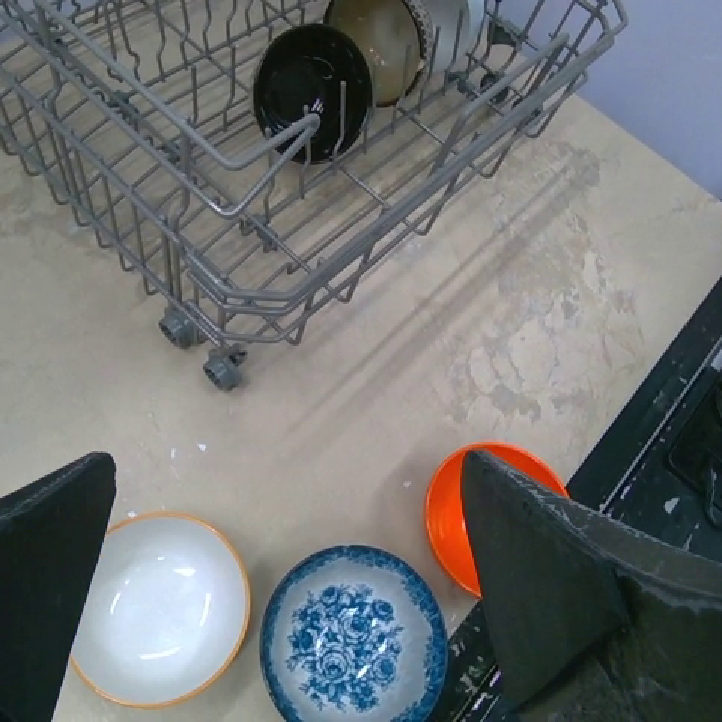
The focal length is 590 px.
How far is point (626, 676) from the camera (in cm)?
7.1
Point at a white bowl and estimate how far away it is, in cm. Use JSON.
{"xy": [163, 624], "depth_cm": 38.6}
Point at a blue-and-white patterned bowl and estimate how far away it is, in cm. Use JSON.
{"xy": [352, 627], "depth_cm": 40.9}
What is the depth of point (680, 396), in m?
0.55
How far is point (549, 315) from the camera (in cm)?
56.3
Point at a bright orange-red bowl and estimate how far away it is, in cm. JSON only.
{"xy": [442, 500], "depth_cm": 43.5}
